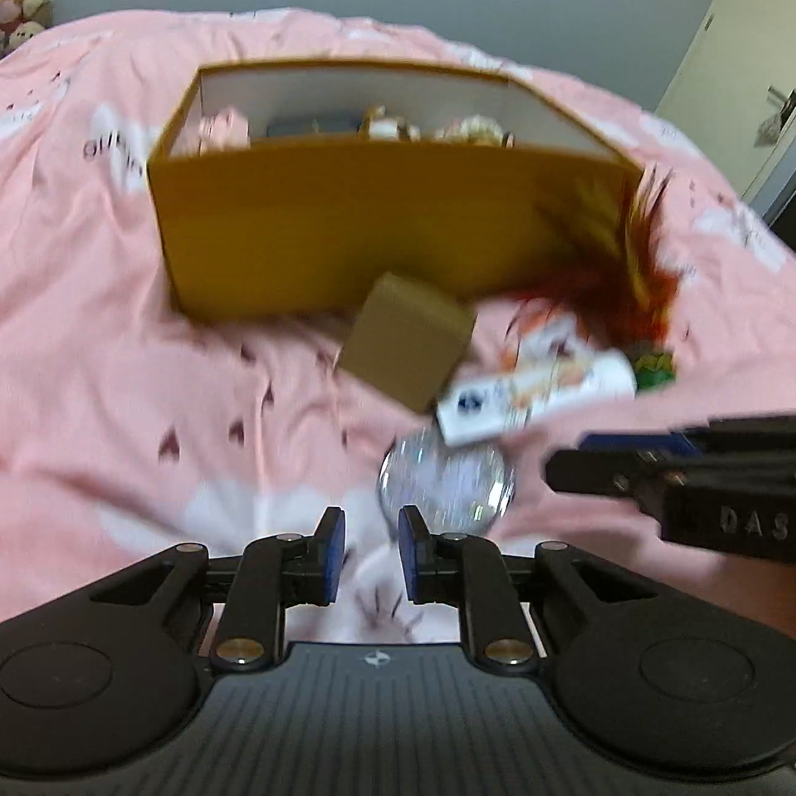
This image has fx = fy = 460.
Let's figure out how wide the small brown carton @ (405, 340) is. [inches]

2.4 inches

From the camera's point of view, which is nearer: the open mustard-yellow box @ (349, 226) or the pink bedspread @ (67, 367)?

the pink bedspread

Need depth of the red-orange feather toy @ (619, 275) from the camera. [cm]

25.0 centimeters

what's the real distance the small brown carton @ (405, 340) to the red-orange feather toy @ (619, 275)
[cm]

14.5 centimeters

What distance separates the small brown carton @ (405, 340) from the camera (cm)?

24.3 centimeters

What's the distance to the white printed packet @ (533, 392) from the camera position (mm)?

243 millimeters

